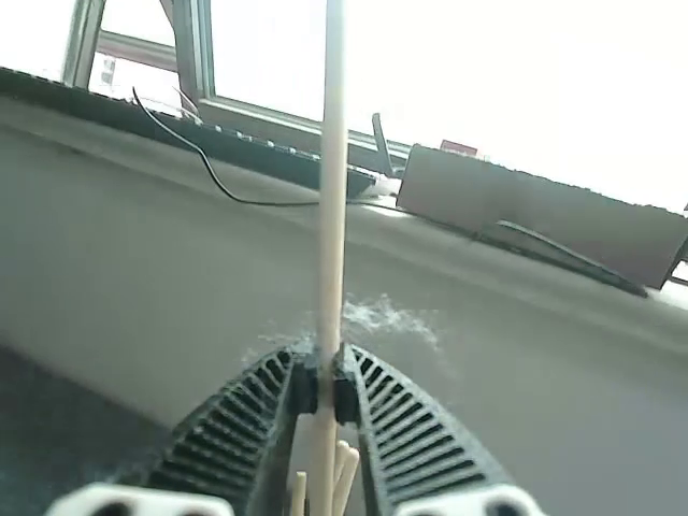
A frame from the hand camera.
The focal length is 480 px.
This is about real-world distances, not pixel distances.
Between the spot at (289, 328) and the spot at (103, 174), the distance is 23.6 centimeters.
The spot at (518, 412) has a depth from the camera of 36.3 centimeters.
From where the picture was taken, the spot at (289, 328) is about 42.2 centimeters away.
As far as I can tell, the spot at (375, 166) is 73.1 centimeters from the camera.
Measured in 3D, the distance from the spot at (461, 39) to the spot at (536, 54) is 10.1 centimeters.
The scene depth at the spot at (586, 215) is 30.4 centimeters.
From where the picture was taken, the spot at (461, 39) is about 65.8 centimeters away.
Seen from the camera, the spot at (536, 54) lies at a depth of 63.0 centimeters.
